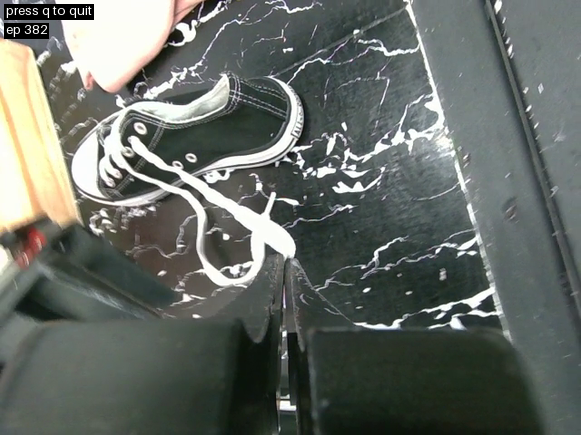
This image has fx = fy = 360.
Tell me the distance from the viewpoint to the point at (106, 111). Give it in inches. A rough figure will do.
15 inches.
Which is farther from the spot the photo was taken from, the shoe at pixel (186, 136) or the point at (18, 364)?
The shoe at pixel (186, 136).
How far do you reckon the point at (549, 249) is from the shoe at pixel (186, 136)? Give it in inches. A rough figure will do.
10 inches.
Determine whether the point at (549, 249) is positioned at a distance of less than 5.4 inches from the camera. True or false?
False.
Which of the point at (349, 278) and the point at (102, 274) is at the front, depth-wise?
The point at (102, 274).
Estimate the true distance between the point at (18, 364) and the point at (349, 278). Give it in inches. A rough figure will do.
10 inches.
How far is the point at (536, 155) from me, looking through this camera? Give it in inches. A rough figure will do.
8 inches.
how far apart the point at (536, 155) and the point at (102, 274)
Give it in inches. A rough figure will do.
11 inches.
